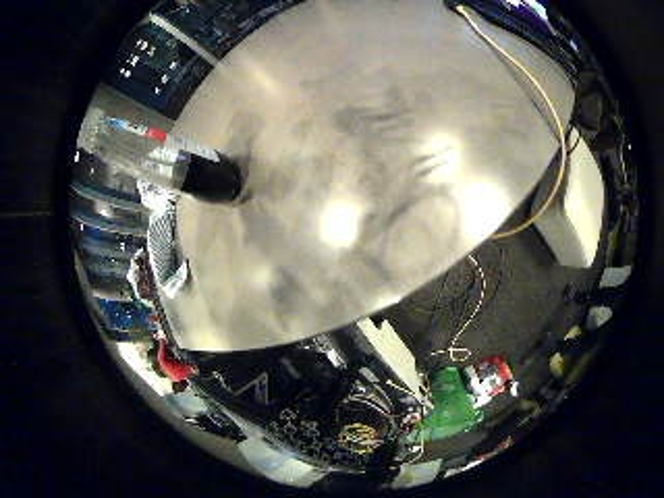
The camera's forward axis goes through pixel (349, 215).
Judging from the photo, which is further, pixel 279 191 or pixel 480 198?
pixel 279 191

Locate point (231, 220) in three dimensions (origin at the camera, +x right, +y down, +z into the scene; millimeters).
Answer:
(-126, 14, 135)

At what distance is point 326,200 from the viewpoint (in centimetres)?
10.8

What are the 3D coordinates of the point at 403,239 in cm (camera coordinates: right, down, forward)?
(3.0, 1.9, 9.1)

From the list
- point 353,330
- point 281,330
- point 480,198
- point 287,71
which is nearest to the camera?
point 480,198

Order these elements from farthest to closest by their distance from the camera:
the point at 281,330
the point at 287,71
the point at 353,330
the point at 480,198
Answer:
the point at 353,330, the point at 287,71, the point at 281,330, the point at 480,198

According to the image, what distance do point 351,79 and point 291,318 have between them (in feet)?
0.696

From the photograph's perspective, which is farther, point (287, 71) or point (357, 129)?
point (287, 71)

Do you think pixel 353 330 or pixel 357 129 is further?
pixel 353 330

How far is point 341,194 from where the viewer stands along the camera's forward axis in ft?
0.346

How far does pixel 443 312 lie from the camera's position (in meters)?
0.602

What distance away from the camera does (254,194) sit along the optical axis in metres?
0.130

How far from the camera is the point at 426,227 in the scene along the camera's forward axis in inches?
3.47

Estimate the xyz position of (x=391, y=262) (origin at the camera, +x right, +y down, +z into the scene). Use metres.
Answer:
(0.023, 0.033, 0.091)

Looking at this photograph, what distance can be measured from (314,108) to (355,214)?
0.103 m

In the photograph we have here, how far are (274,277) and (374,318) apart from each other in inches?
23.66

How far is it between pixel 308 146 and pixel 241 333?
0.674 ft

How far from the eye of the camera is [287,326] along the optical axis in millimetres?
103

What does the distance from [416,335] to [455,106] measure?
0.918 meters

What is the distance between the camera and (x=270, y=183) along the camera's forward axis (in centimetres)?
12.5

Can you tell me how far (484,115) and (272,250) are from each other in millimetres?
197

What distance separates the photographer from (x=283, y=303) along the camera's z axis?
106 mm

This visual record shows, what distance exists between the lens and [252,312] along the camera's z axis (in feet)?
0.375
